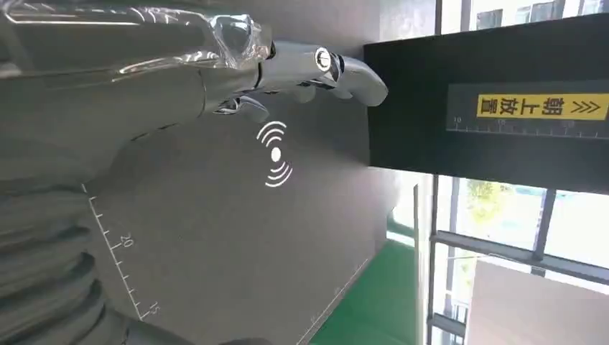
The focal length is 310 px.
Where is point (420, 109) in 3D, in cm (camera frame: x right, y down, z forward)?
(11.8, -6.9, 32.7)

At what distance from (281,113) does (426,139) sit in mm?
167

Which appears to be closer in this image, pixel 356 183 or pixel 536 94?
pixel 536 94

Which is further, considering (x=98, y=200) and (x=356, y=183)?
(x=356, y=183)

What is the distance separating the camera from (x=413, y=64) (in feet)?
1.044

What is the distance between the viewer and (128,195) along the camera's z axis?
0.162 m

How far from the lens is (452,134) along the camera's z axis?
31.5 centimetres

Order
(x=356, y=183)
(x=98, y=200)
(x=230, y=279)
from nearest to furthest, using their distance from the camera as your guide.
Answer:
(x=98, y=200) → (x=230, y=279) → (x=356, y=183)

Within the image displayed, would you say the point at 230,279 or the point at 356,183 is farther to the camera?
the point at 356,183

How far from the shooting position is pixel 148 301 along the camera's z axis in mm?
178

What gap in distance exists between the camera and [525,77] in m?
0.262

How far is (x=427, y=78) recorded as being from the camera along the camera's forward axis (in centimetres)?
31.4

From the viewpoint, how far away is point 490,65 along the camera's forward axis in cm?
27.5

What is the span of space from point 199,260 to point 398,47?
0.281m

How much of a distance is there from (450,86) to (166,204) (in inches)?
10.82

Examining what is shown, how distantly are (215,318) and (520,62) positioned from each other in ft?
1.059

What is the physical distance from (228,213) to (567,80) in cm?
28.8

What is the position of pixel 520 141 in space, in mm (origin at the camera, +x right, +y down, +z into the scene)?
(193, -30, 279)

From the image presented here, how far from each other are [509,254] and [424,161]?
2.264 meters

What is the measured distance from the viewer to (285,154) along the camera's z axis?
0.270 metres

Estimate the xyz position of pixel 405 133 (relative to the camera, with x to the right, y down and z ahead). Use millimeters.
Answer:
(107, -46, 346)

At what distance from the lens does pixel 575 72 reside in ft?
0.792

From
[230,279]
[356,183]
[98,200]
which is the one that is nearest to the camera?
[98,200]
